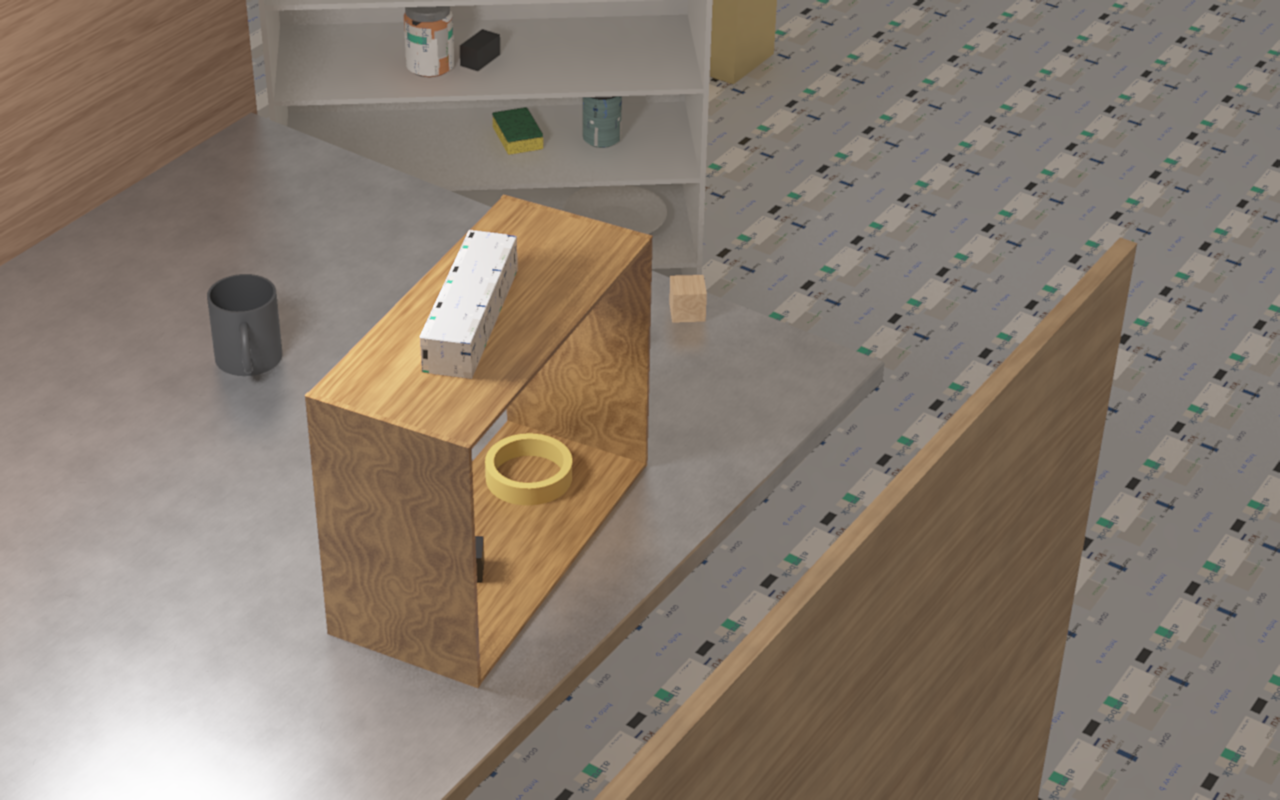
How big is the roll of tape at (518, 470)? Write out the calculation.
Physical size ≈ 9.1 cm
Opposite edges: (486, 470), (571, 470)
Size in pixels = 571 − 486 = 85 px
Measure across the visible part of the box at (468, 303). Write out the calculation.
Physical size ≈ 5.8 cm
Opposite edges: (441, 292), (497, 316)
Size in pixels = √((497 − 441)² + (316 − 292)²) = 61 px
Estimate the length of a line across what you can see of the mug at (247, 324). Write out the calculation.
Physical size ≈ 7.6 cm
Opposite edges: (211, 328), (278, 321)
Size in pixels = √((278 − 211)² + (328 − 321)²) = 67 px
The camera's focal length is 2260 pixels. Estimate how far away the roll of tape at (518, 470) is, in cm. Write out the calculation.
Distance from the camera = focal length × physical size / size in pixels = 2260 × 9.1 / 85 = 242.0 cm
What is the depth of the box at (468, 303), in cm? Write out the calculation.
Distance from the camera = focal length × physical size / size in pixels = 2260 × 5.8 / 61 = 214.9 cm
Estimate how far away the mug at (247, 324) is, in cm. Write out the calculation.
Distance from the camera = focal length × physical size / size in pixels = 2260 × 7.6 / 67 = 256.4 cm
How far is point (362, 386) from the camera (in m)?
2.099
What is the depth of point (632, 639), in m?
3.215
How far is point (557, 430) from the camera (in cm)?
251.3
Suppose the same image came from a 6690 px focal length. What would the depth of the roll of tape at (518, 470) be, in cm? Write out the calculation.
Distance from the camera = focal length × physical size / size in pixels = 6690 × 9.1 / 85 = 716.2 cm
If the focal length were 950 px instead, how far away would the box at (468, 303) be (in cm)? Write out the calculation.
Distance from the camera = focal length × physical size / size in pixels = 950 × 5.8 / 61 = 90.3 cm
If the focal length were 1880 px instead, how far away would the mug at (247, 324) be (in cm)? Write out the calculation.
Distance from the camera = focal length × physical size / size in pixels = 1880 × 7.6 / 67 = 213.3 cm
